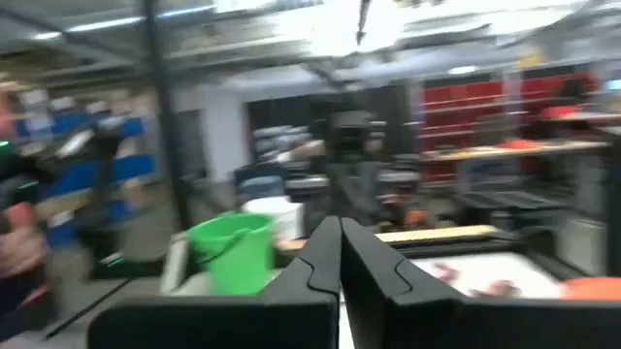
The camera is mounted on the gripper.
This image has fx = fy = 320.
Question: Compute the up-down displacement of the orange bucket at (587,289) from the gripper's pointing axis in the tool frame. In cm, please.
Answer: down 16.8

Question: Tell me whether the jaws would still fall short of the orange bucket at (587,289) once pushed 7 centimetres along their axis.
Answer: Yes.

Question: Exercise: find the lateral displacement from the fingertips to the orange bucket at (587,289). In cm, please.
Answer: right 27.6

